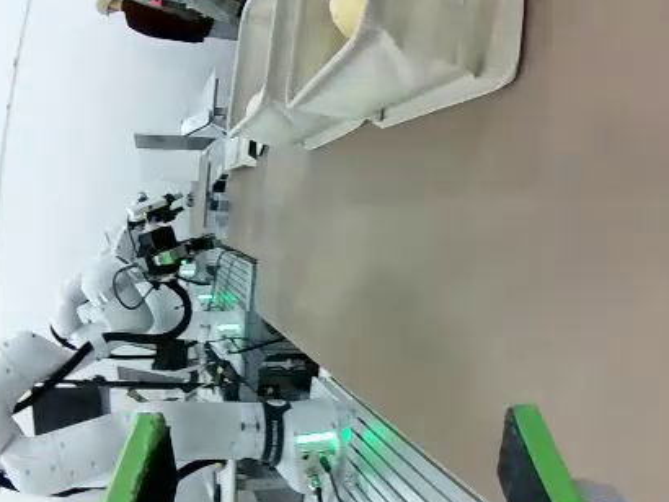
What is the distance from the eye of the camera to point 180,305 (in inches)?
47.71

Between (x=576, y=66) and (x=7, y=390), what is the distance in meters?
1.044

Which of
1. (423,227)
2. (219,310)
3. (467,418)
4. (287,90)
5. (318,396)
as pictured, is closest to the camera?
(467,418)

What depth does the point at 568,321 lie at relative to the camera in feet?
1.173

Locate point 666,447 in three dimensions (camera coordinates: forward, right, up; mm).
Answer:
(266, 176, -103)

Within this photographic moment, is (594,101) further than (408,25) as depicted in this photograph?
No

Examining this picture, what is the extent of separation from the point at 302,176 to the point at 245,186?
64.63 inches

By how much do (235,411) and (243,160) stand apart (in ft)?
5.443

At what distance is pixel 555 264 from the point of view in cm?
37.5

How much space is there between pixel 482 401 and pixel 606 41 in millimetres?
280

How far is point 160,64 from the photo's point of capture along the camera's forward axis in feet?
15.594

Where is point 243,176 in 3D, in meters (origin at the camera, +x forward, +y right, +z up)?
(2.595, -0.403, 0.331)

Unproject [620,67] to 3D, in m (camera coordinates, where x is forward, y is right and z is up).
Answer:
(0.325, 0.177, 0.116)

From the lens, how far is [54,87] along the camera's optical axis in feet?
14.619

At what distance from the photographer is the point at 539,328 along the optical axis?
38.5 centimetres

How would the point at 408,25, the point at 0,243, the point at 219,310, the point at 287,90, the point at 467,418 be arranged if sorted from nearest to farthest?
the point at 408,25, the point at 467,418, the point at 287,90, the point at 219,310, the point at 0,243

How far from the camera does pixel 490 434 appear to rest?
423 mm

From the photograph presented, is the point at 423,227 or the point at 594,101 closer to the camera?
the point at 594,101

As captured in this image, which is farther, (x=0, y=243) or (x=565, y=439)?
(x=0, y=243)

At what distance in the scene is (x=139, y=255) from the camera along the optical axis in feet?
3.637

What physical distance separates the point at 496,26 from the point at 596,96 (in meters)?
0.113

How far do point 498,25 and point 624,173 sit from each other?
169mm

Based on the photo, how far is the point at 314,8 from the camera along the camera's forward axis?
644mm
